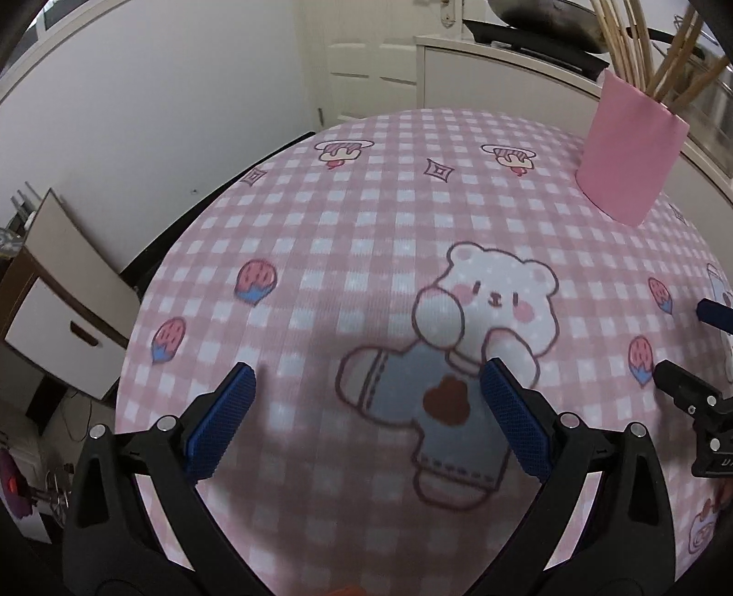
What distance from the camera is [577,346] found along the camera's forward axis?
11.3 cm

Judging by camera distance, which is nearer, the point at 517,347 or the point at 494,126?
the point at 517,347

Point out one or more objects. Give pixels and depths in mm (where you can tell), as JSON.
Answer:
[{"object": "door", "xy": [366, 49], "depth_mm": 854}, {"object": "low cabinet", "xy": [48, 293]}]

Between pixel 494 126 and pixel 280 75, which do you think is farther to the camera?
pixel 280 75

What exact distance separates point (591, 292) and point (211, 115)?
1462 mm

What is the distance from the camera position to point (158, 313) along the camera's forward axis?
0.476 ft

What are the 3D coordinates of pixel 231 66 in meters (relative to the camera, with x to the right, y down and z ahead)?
(-0.627, -1.048, 0.866)

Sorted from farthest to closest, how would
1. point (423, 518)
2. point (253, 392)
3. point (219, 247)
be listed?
point (219, 247) > point (253, 392) > point (423, 518)

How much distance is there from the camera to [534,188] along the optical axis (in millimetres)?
179

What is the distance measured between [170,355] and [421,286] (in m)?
0.142

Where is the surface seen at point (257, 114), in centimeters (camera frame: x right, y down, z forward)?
(-55.7, -92.1, 115.0)

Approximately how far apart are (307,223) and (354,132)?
13.4 cm

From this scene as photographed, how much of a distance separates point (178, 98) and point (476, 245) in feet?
4.467

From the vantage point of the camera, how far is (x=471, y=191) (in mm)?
179

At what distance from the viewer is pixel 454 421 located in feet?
0.344

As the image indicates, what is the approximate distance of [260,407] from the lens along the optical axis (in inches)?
4.48

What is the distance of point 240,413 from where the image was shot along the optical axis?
0.324 feet

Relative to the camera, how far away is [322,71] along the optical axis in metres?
1.073
